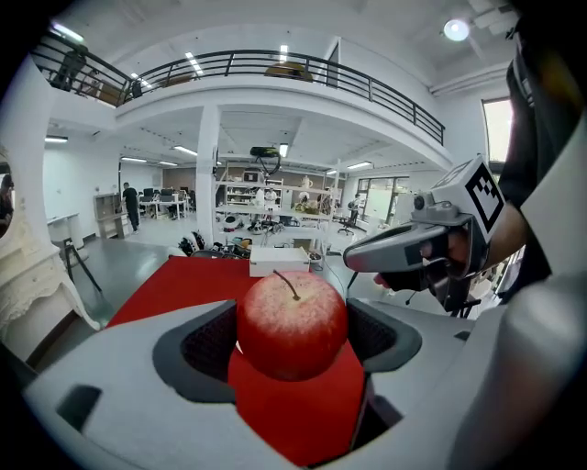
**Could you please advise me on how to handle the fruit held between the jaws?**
Grip gently around its sides to avoid bruising.

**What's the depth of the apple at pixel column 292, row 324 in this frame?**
80 mm.

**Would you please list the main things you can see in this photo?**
Apple, gripper jaws, red cloth, white box, hand-held device, shelves, railing, pillar, people.

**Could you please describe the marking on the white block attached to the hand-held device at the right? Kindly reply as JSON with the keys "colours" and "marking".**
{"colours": ["black", "white"], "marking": "square fiducial-style tag"}

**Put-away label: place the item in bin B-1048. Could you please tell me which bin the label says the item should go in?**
The item should go in bin B-1048.

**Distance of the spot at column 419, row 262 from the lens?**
104 mm.

